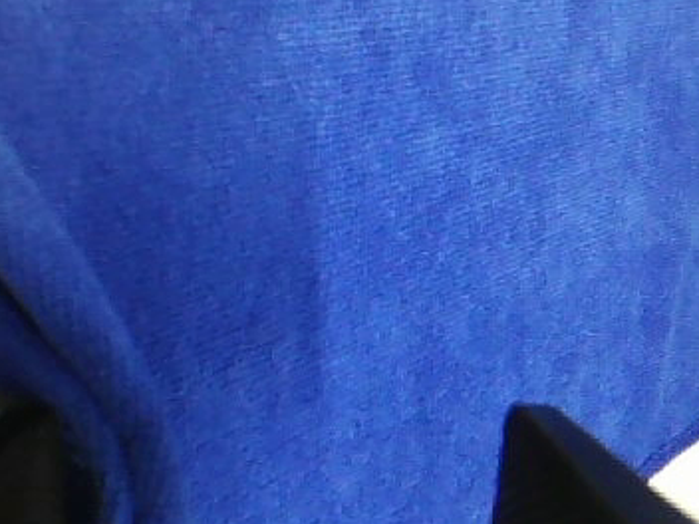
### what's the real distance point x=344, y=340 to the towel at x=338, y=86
approx 1.7in

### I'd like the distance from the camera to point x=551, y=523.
Depth: 4.1in.

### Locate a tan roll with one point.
I can't tell, because I don't see any tan roll.

